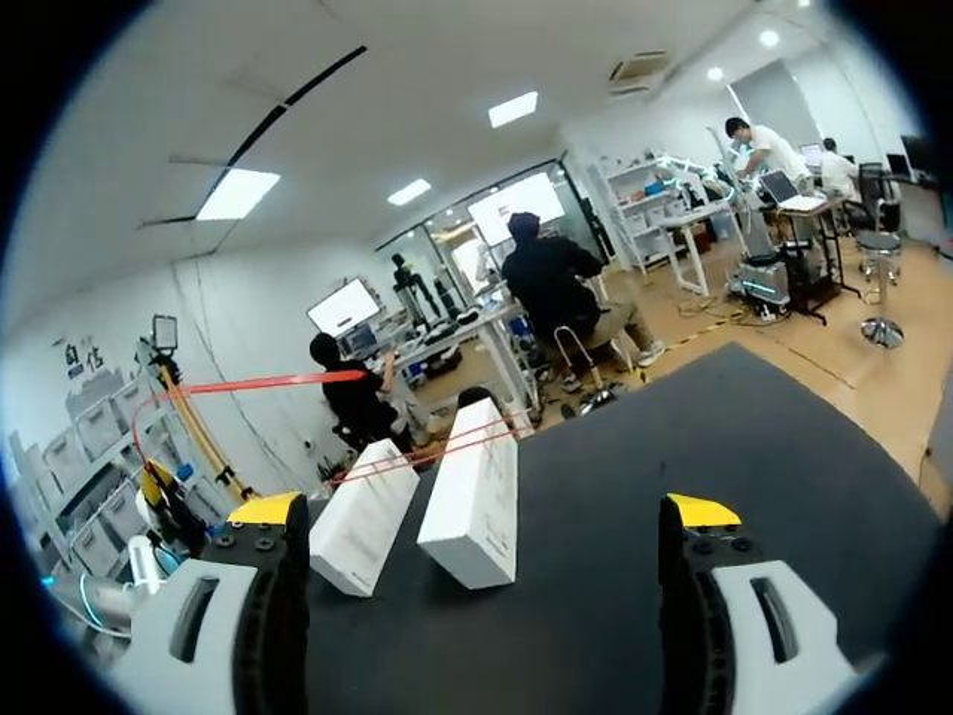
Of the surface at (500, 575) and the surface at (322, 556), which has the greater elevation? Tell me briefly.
It's the surface at (322, 556).
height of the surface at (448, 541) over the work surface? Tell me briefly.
It's 104 mm up.
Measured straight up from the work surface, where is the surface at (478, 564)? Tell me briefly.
Its height is 54 mm.
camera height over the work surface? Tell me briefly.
The camera is at 318 mm.
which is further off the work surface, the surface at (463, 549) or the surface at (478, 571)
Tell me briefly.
The surface at (463, 549) is higher.
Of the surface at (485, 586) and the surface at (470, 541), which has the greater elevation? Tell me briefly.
The surface at (470, 541) is higher.
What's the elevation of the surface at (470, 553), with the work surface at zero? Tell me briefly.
Its height is 78 mm.
